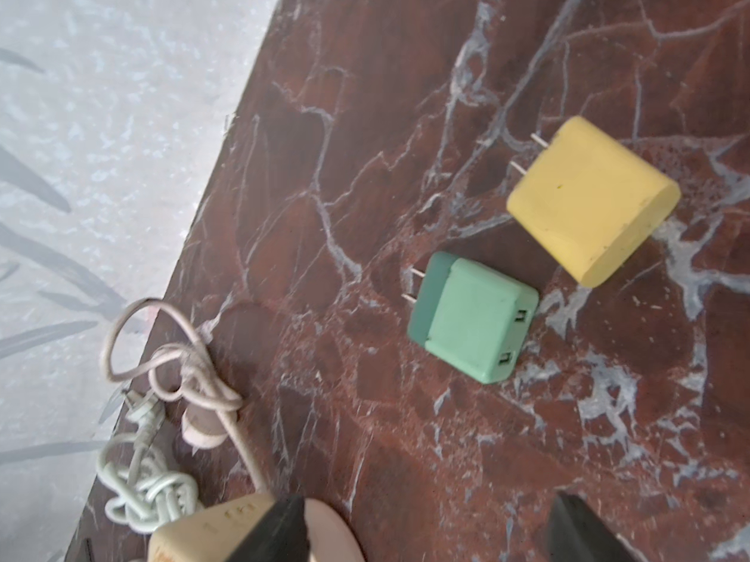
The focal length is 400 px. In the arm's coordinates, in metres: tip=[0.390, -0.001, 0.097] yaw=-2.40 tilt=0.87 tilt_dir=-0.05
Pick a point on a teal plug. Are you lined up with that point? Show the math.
Teal plug: pixel (473, 312)
Where the gripper would land if it went straight down: (569, 436)
Offset right in the image ≈ -0.028 m
Offset up in the image ≈ 0.047 m
Image right, in the arm's axes = (cos(yaw), sin(yaw)) = (cos(-2.40), sin(-2.40)) = (-0.737, -0.675)
Image up, in the arm's axes = (-sin(yaw), cos(yaw)) = (0.675, -0.737)
Move = offset right × image right + offset up × image up = -0.028 × (-0.737, -0.675) + 0.047 × (0.675, -0.737) = (0.052, -0.016) m
Target = tip + move = (0.390, -0.001) + (0.052, -0.016) = (0.442, -0.017) m
Distance to move = √(0.052² + (-0.016)²) = 0.054 m
Lined up (within 0.02 m)? 0.054 ≥ 0.02, so no
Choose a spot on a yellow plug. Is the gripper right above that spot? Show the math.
Yellow plug: pixel (592, 198)
Where the gripper would land if it went straight down: (569, 436)
Offset right in the image ≈ 0.021 m
Offset up in the image ≈ 0.082 m
Image right, in the arm's axes = (cos(yaw), sin(yaw)) = (cos(-2.40), sin(-2.40)) = (-0.737, -0.675)
Image up, in the arm's axes = (-sin(yaw), cos(yaw)) = (0.675, -0.737)
Move = offset right × image right + offset up × image up = 0.021 × (-0.737, -0.675) + 0.082 × (0.675, -0.737) = (0.040, -0.075) m
Target = tip + move = (0.390, -0.001) + (0.040, -0.075) = (0.430, -0.076) m
Distance to move = √(0.040² + (-0.075)²) = 0.085 m
Lined up (within 0.02 m)? 0.085 ≥ 0.02, so no
